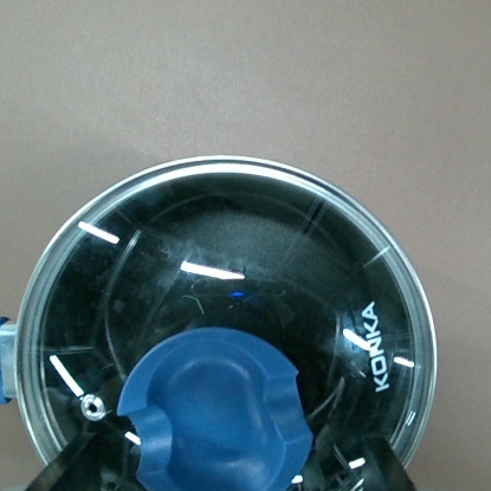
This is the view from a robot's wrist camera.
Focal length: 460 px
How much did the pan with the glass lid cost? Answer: I can't tell its price from the photo.
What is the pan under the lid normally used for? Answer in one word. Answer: Cooking
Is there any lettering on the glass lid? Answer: Yes, there is.
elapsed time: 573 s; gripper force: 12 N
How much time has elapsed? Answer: 573 s
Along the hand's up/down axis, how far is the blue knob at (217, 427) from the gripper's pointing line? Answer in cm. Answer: up by 1.3
